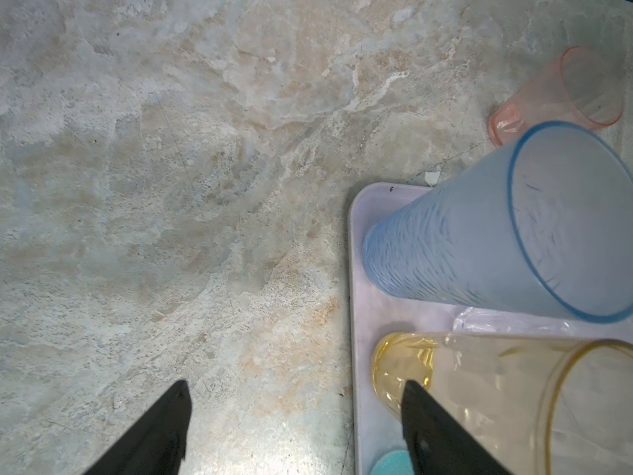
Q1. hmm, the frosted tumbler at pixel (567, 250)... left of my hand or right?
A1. right

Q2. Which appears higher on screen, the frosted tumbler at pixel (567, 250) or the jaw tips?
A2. the frosted tumbler at pixel (567, 250)

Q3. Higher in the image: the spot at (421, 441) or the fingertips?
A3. the fingertips

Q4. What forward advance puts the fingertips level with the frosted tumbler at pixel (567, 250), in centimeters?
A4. 6.8

